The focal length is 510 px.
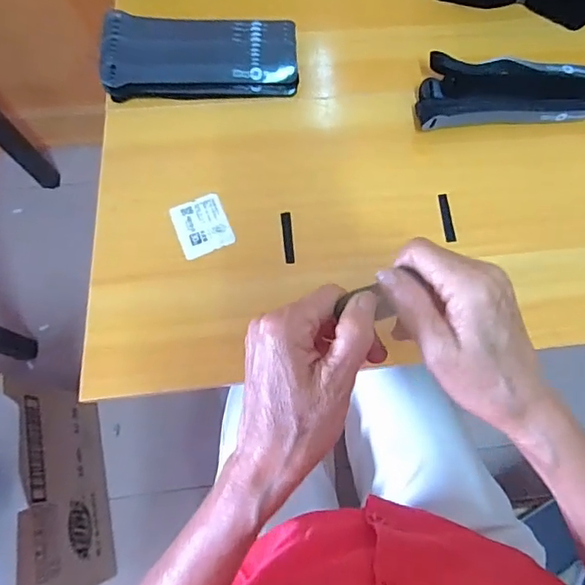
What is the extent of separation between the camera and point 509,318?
0.26 meters

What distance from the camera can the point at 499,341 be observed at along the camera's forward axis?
0.26m

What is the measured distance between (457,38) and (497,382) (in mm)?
475

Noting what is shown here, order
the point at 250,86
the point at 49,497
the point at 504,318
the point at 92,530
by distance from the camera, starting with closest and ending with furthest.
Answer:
the point at 504,318 → the point at 250,86 → the point at 49,497 → the point at 92,530

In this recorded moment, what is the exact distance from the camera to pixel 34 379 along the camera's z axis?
3.293 ft

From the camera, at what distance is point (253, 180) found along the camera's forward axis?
527 millimetres

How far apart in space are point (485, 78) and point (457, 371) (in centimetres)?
38.4

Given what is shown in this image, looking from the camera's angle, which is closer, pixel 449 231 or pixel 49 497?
pixel 449 231

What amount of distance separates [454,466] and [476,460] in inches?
0.92

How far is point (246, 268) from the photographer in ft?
1.65

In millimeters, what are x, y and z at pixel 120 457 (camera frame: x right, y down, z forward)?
(-292, 279, 982)

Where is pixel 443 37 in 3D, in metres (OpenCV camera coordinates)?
(0.182, -0.307, 0.567)

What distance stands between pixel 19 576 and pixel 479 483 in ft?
1.69

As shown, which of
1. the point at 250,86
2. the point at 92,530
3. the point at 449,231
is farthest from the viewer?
the point at 92,530

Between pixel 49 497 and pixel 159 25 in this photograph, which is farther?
pixel 49 497

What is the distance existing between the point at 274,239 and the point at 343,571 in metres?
0.28

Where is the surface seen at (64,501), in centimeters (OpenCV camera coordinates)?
(-31.0, 28.3, 80.3)

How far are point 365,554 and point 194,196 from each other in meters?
0.35

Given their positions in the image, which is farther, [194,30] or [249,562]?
[194,30]

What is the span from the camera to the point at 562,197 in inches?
20.67

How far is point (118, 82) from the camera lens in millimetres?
541

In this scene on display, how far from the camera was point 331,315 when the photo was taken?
282 mm

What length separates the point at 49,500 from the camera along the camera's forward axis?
0.77 m
